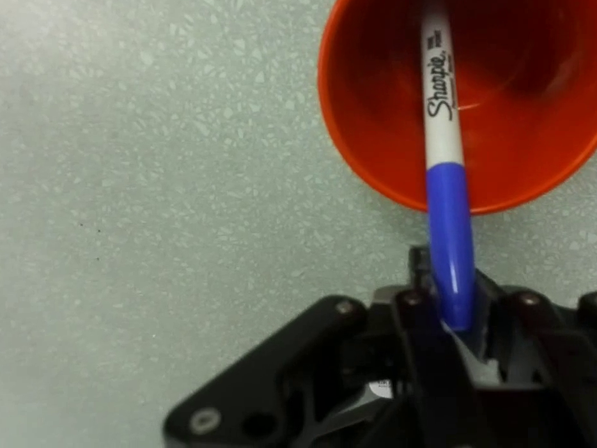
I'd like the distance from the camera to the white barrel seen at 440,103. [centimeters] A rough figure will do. Somewhere near 17 centimeters.
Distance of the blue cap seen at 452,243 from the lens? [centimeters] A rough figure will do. The depth is 15 centimeters.
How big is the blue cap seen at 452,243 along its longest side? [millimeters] Looks like 56 millimeters.
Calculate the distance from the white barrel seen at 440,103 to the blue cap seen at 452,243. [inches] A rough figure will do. Straight line: 2 inches.
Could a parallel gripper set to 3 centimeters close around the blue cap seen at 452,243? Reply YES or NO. YES.
